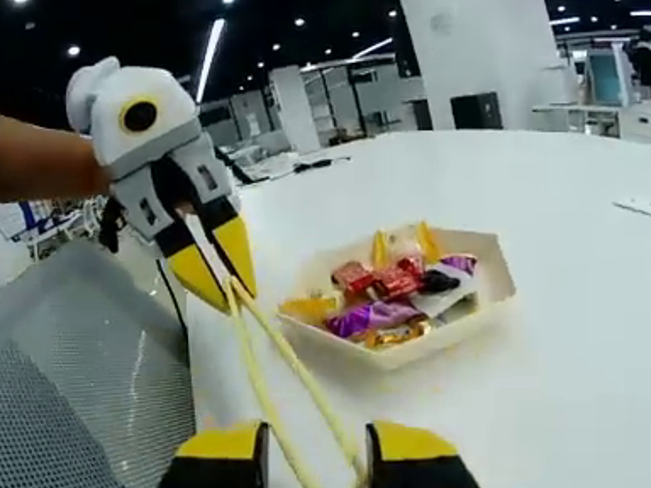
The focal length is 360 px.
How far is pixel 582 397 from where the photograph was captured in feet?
0.53

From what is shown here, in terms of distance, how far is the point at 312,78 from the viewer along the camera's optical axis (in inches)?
216.83

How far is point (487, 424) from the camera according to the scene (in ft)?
0.57

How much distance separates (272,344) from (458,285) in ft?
0.56

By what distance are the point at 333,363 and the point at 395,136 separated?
5.248ft

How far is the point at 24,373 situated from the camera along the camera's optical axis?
0.541 ft

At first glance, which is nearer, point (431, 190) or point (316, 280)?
point (316, 280)

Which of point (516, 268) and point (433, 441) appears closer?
point (433, 441)

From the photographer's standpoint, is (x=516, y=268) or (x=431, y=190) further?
(x=431, y=190)

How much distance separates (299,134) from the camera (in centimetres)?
568.8

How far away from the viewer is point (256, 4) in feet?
11.65

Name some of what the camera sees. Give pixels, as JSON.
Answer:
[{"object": "shallow cardboard tray", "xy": [502, 290]}, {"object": "wide white table", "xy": [629, 366]}]

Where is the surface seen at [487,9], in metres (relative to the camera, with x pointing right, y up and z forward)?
(1.337, 1.970, 2.270)

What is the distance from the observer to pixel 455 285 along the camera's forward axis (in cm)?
26.9

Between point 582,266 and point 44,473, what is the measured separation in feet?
1.48

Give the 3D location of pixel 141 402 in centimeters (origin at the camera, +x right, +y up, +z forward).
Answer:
(-15.0, -12.7, 24.3)

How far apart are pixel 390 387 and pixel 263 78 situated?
19.704 ft

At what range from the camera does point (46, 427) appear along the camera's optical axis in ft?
0.47
